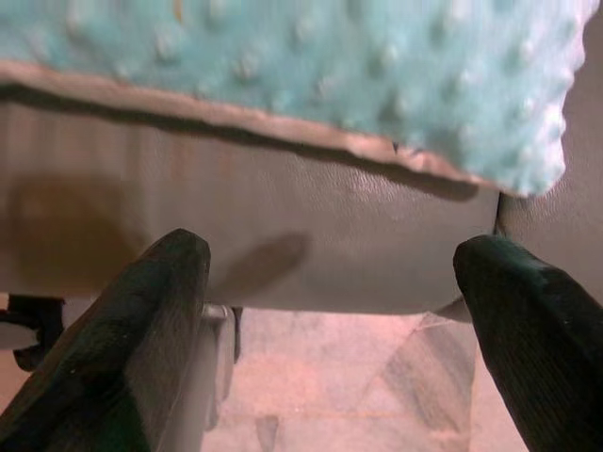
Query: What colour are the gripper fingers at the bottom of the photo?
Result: Black
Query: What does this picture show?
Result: A bumpy, soft-looking fabric item lies on a smooth, leather-like seat above a tiled floor, with two dark gripper fingers reaching in from the bottom.
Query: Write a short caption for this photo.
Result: A gripper approaches a dotted textured cloth resting on a padded seat.
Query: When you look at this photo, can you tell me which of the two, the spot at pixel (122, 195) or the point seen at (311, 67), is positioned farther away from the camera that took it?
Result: the spot at pixel (122, 195)
